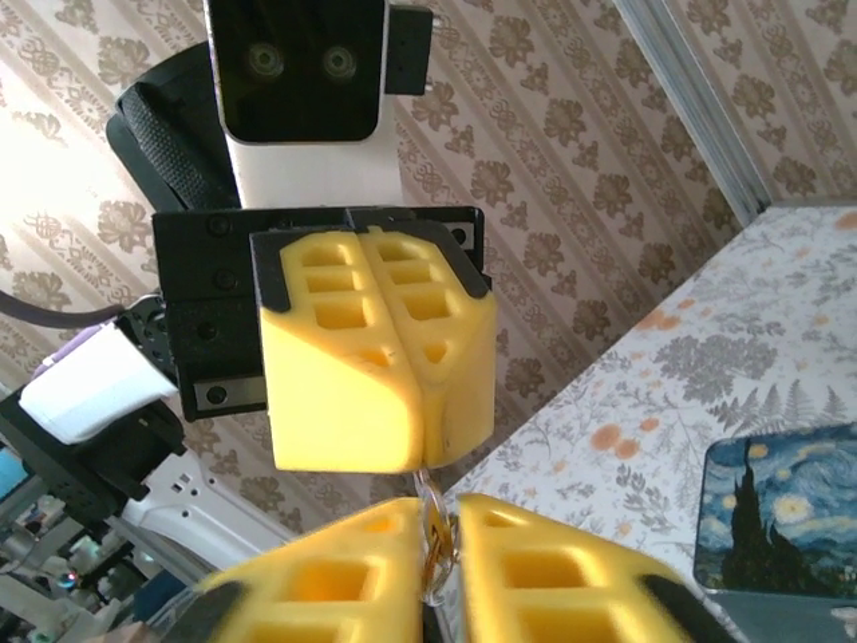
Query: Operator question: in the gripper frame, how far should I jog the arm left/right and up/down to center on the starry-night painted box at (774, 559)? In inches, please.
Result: right: 8.4 in / down: 8.0 in
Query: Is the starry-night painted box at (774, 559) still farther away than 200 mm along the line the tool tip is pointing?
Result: no
